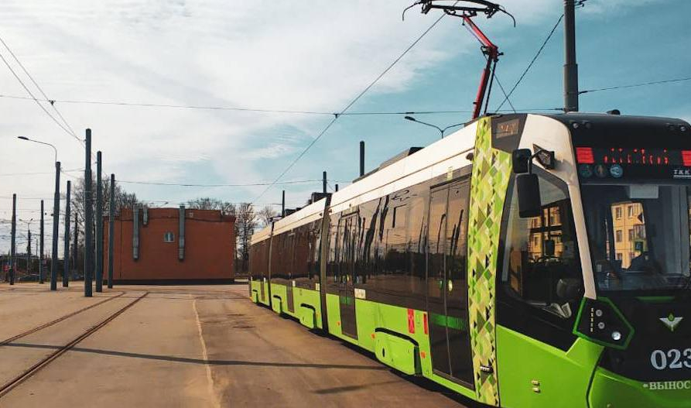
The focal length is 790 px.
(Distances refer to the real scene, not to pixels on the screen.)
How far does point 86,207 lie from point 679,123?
127 feet

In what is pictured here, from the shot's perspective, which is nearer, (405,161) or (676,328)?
(676,328)

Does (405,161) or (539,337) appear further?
(405,161)

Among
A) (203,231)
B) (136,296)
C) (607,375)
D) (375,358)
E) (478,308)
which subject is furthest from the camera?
(203,231)

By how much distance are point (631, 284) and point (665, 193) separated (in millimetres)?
979

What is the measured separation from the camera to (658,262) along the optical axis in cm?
690

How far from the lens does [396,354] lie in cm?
1073

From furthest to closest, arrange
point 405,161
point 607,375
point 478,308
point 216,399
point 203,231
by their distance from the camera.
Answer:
point 203,231, point 405,161, point 216,399, point 478,308, point 607,375

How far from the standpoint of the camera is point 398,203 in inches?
448

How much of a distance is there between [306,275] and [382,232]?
680cm

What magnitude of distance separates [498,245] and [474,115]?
4.80m

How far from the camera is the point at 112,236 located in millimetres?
56599

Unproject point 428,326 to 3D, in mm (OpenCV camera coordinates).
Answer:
(990, 1458, 9468)

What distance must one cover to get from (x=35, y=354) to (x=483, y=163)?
10.1 metres

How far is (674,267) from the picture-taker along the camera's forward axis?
693 centimetres

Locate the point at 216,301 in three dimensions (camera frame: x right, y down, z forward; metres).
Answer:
(-5.91, 4.47, 36.95)

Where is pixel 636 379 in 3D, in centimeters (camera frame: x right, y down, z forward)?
(244, 148, 658)

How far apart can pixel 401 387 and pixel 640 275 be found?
450 centimetres

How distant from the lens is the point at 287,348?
15.5 meters

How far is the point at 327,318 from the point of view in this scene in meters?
16.0

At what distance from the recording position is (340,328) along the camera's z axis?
48.3ft

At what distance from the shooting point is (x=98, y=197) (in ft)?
150

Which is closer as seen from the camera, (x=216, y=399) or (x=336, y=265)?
(x=216, y=399)
